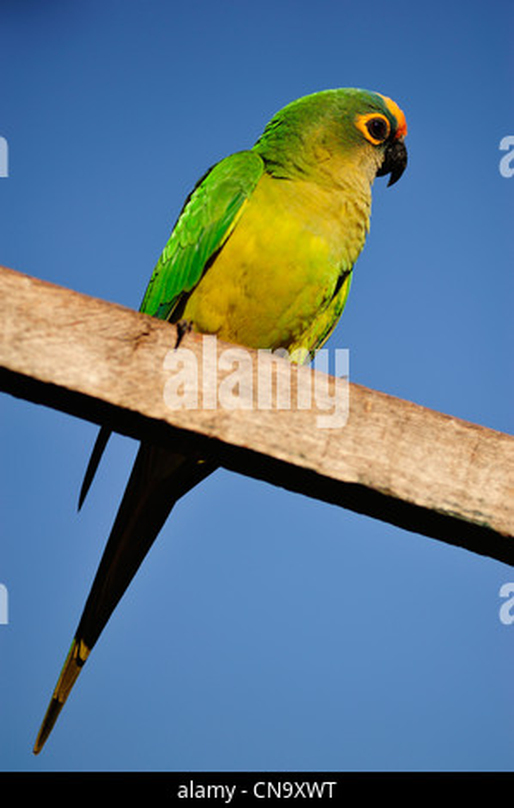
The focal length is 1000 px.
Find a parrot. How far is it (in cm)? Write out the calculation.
Pixel: (246, 294)
Opposite edges: (35, 748), (354, 88)
Size in the image = √((354 − 35)² + (748 − 88)²) = 733 px
Actual size ≈ 24.0 cm
Depth = focal length × actual size / size in the image = 1000 × 24.0 / 733 = 32.7 cm
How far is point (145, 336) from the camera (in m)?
0.208
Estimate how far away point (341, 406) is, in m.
0.210
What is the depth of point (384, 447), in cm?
20.8
